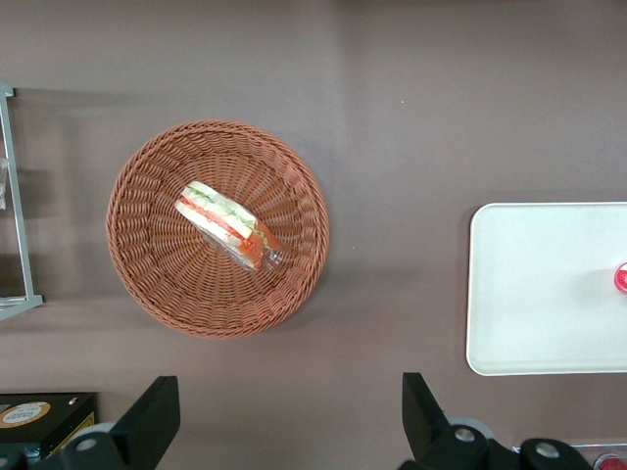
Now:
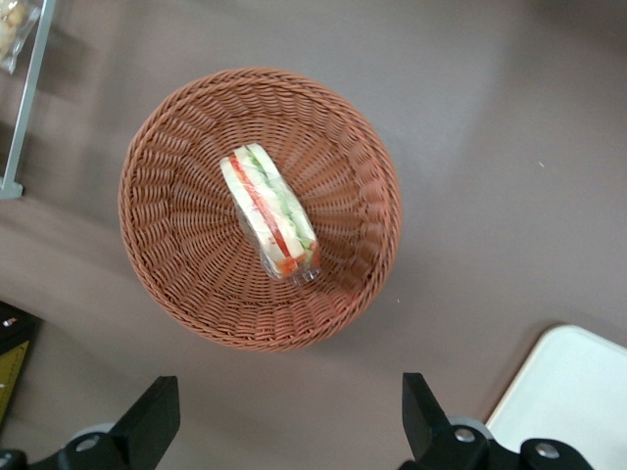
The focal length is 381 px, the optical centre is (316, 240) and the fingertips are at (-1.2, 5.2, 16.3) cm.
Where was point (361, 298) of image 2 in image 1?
[318, 253]
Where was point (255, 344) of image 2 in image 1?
[258, 326]
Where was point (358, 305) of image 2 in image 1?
[318, 260]
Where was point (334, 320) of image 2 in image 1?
[307, 279]
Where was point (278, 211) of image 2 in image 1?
[225, 214]
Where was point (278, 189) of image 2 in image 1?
[220, 201]
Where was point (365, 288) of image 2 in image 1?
[317, 244]
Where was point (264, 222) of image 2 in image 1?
[218, 226]
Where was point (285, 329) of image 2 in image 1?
[277, 304]
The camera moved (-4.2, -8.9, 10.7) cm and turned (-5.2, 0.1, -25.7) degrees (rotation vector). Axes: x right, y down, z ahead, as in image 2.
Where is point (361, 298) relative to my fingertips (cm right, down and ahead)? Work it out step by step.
Match in image 1: (318, 253)
Lens distortion: small
With the camera's turn undone = (318, 253) rotated by (5.2, -0.1, 25.7) degrees = (319, 219)
Disparity in y = 219 - 298 = -79 px
Pixels from centre = 219 - 240 = -21 px
Depth = (focal length * move down - pixels from centre * move ahead) / disparity = (381 * (-8.9) - (-21) * 10.7) / (-79) = (-3390.9 - (-224.7)) / (-79) = -3166.2 / (-79) = 40.1 cm
Right of the camera = (x - centre x) * depth / focal length = (361 - 316) * 40.1 / 381 = 4.7 cm
Down from the camera = (y - centre y) * depth / focal length = (298 - 240) * 40.1 / 381 = 6.1 cm
Offset = (right, down, depth) - fingertips = (4.7, 6.1, 40.1) - (-1.2, 5.2, 16.3) = (5.9, 0.9, 23.8) cm
Is that point where the fingertips would close? no
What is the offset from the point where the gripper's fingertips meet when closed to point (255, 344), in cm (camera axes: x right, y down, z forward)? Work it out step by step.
Match in image 1: (258, 326)
Lens distortion: small
With the camera's turn undone = (258, 326) rotated by (5.2, -0.1, 25.7) degrees = (234, 258)
Disparity in y = 258 - 344 = -86 px
Pixels from centre = 258 - 240 = 18 px
Depth = (focal length * move down - pixels from centre * move ahead) / disparity = (381 * (-8.9) - 18 * 10.7) / (-86) = (-3390.9 - 192.6) / (-86) = -3583.5 / (-86) = 41.7 cm
Right of the camera = (x - centre x) * depth / focal length = (255 - 316) * 41.7 / 381 = -6.7 cm
Down from the camera = (y - centre y) * depth / focal length = (344 - 240) * 41.7 / 381 = 11.4 cm
Offset = (right, down, depth) - fingertips = (-6.7, 11.4, 41.7) - (-1.2, 5.2, 16.3) = (-5.5, 6.2, 25.4) cm
Is that point where the fingertips would close? no
